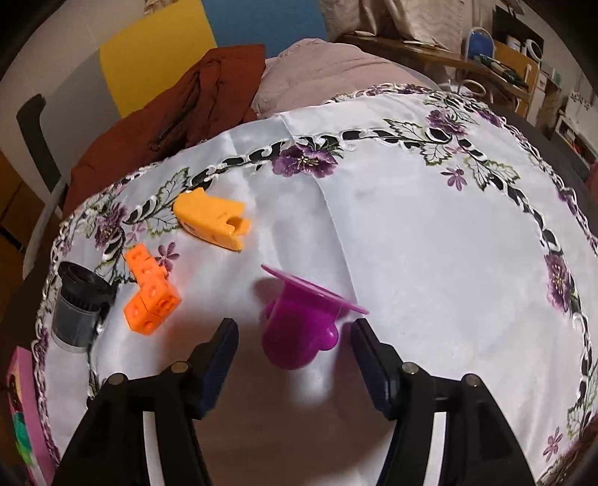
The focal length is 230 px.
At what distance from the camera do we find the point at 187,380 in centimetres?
6.8

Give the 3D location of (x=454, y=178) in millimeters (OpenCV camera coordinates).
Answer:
(153, -79, 169)

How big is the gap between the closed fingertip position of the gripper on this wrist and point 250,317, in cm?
2.9

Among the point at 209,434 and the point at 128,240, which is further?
the point at 128,240

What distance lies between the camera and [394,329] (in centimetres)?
11.9

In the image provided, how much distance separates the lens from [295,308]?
0.361ft

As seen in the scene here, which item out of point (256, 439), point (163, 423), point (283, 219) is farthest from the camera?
point (283, 219)

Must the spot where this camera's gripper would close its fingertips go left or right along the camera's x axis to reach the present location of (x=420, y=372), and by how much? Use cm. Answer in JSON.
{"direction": "right", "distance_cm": 4.7}

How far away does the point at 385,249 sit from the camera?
0.475 feet

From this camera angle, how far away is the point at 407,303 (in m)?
0.12

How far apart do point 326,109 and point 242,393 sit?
12.35 inches

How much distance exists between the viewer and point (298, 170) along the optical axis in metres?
0.19

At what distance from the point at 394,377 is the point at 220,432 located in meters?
0.10

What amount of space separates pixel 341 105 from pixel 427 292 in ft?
0.87

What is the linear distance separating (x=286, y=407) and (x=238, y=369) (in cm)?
3.6

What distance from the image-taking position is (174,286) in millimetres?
154

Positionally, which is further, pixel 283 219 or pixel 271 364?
pixel 283 219

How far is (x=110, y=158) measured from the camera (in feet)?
1.28

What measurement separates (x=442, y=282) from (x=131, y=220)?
28.9 centimetres

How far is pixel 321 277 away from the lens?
5.61 inches

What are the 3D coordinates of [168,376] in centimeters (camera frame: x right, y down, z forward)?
(-4.5, 4.2, 6.7)

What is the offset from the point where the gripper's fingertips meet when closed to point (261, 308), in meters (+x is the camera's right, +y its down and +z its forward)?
(-0.021, -0.007, 0.009)

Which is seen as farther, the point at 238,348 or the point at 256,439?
the point at 238,348

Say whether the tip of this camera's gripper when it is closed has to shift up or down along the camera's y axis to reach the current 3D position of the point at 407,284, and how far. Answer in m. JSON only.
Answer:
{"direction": "up", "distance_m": 0.022}

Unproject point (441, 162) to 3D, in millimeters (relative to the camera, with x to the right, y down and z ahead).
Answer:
(149, -100, 181)

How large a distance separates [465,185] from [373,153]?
9.6cm

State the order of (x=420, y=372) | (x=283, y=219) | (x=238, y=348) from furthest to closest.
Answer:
(x=283, y=219) → (x=238, y=348) → (x=420, y=372)
